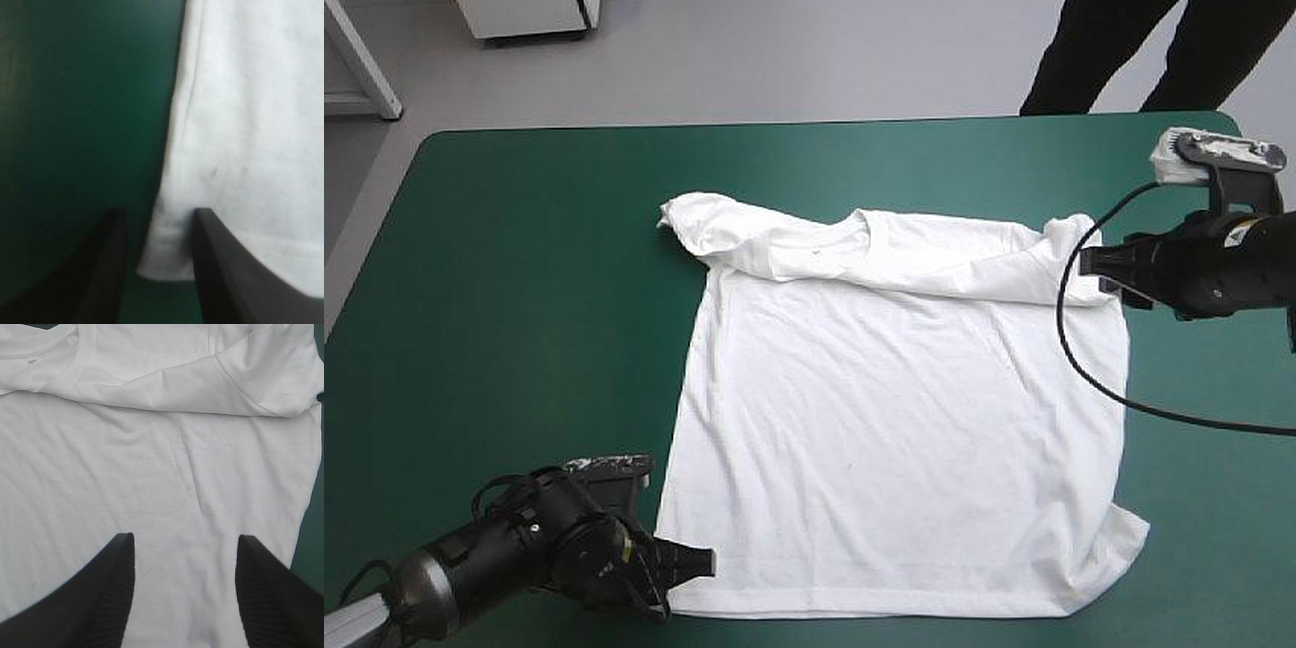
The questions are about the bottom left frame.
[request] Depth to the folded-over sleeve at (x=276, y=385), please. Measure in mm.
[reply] 363 mm
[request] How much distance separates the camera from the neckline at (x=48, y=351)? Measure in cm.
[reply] 46.5 cm
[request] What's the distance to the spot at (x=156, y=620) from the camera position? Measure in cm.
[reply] 36.0 cm
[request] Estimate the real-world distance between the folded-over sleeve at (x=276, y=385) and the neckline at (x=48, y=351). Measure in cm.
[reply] 31.1 cm
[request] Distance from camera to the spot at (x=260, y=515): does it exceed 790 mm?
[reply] no
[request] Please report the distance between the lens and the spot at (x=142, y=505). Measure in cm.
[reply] 39.0 cm
